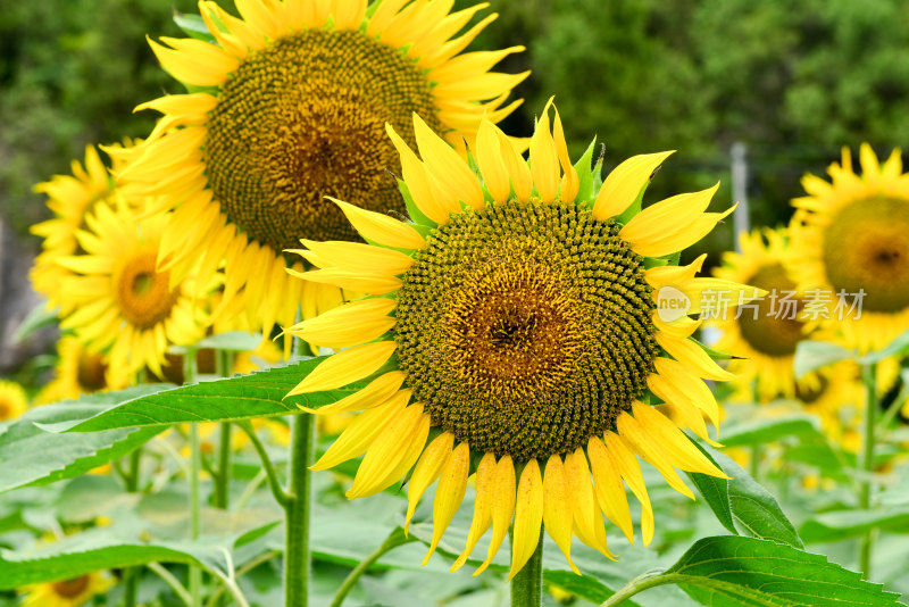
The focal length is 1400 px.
The green sunflower leaf at column 213, row 401 is at a depth of 0.78 m.
Seen from the camera, the sunflower stem at column 868, row 465 lies at a depth of 1.65 m.
Of point column 381, row 148 and the yellow sunflower petal at column 449, row 493, the camera is farther from point column 381, row 148.
A string stretched from the yellow flower at column 517, row 341 to the sunflower center disc at column 526, row 329 would measure 0.01 m.
The sunflower center disc at column 526, row 329 sits 0.80 m from the camera.
In camera coordinates, the yellow flower at column 517, row 341 has a depth of 0.80 m.
The actual distance between the sunflower stem at column 868, row 465 and the yellow sunflower petal at column 449, row 493 is close to 0.99 m.
Seen from the camera, point column 432, row 343 lies at a depth of 0.79 m.
